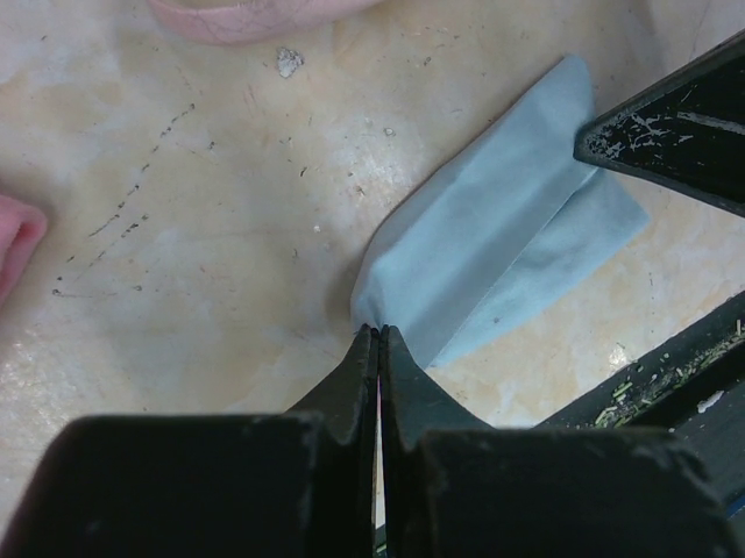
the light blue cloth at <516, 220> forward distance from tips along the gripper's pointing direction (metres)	0.05
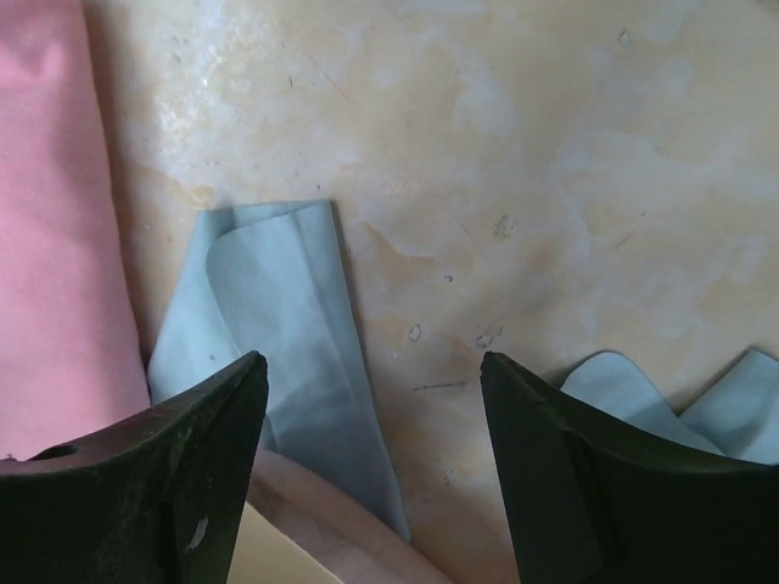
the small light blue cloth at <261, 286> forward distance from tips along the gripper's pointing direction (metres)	0.03
